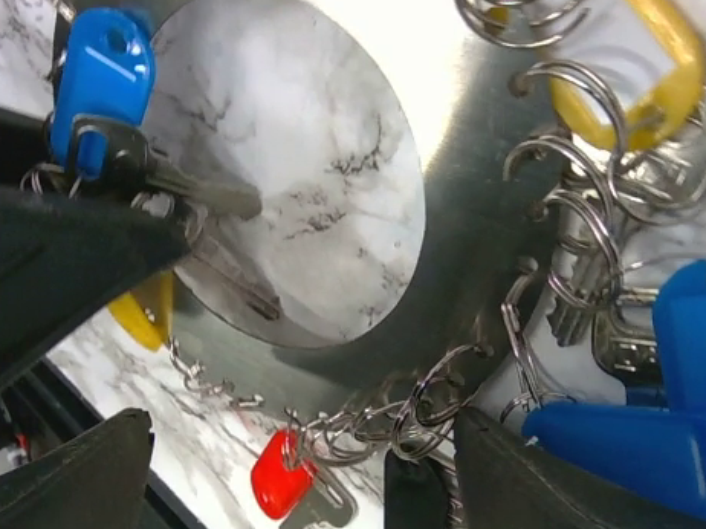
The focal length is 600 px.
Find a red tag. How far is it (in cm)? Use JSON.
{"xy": [280, 486], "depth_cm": 21.1}
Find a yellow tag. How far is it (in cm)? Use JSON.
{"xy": [152, 298], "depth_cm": 19.2}
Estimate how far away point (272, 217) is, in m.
0.170
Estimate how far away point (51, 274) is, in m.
0.149
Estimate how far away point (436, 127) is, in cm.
12.4
